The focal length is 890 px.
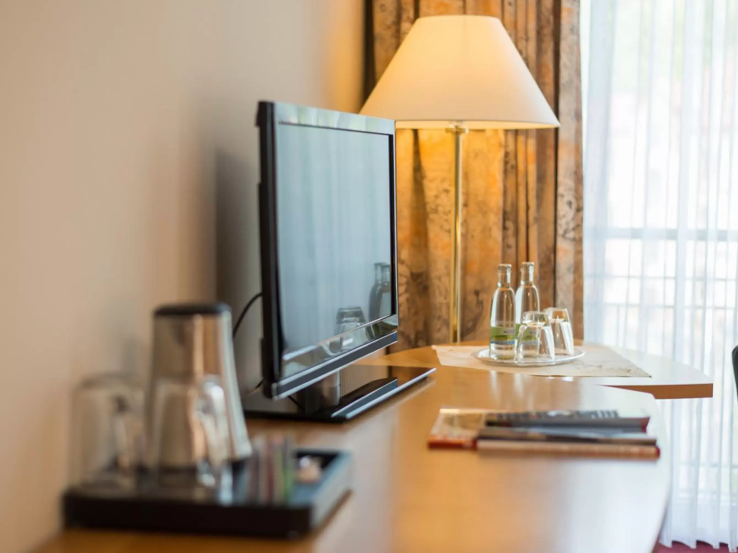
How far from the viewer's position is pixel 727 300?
9.93ft

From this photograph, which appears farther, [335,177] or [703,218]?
[703,218]

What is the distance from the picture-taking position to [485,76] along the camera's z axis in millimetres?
2301

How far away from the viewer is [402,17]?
9.45 feet

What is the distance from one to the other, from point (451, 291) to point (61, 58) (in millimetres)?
1780

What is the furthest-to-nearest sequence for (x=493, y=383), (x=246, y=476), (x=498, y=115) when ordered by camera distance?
(x=498, y=115)
(x=493, y=383)
(x=246, y=476)

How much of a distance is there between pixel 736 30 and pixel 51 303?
2609 mm

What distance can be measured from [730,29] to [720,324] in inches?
38.5

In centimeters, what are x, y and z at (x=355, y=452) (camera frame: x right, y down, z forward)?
(-2, 26, 130)

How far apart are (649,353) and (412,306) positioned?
0.76 metres

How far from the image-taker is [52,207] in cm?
97

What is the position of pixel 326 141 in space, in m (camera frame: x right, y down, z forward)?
(-0.07, -0.24, 1.56)

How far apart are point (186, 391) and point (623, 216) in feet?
7.78

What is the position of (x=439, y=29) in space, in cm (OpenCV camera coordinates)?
(19, -66, 238)

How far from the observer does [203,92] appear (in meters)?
1.44

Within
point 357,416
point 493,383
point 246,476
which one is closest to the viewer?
point 246,476

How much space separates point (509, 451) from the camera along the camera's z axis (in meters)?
1.30

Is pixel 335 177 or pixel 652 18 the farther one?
pixel 652 18

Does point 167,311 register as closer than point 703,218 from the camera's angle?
Yes

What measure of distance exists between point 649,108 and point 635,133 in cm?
9

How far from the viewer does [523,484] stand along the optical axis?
1.15m

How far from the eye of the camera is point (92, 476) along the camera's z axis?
38.3 inches

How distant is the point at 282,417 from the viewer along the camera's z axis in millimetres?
1467
